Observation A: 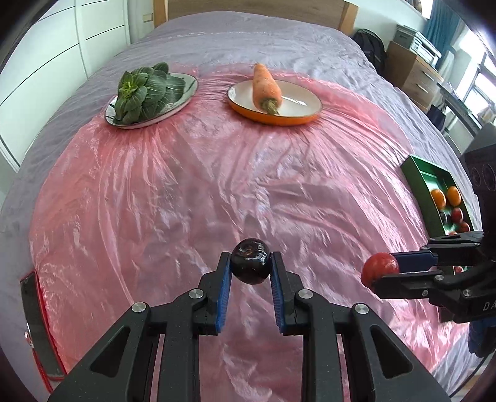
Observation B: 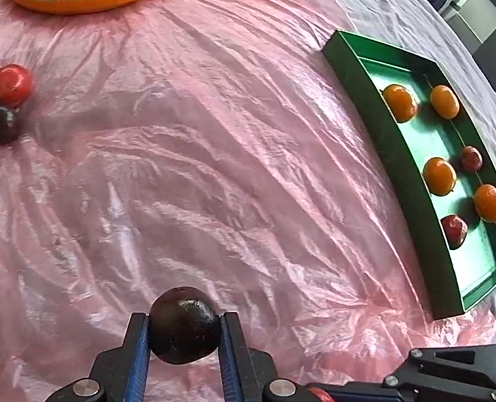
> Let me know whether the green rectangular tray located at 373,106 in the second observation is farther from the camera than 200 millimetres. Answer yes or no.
yes
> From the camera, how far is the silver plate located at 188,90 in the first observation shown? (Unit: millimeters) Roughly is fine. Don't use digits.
two hundred eighty-nine millimetres
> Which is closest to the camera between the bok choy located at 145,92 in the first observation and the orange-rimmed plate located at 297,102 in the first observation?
the bok choy
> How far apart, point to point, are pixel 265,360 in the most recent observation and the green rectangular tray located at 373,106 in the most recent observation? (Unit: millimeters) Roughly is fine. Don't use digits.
two hundred eighty-two millimetres
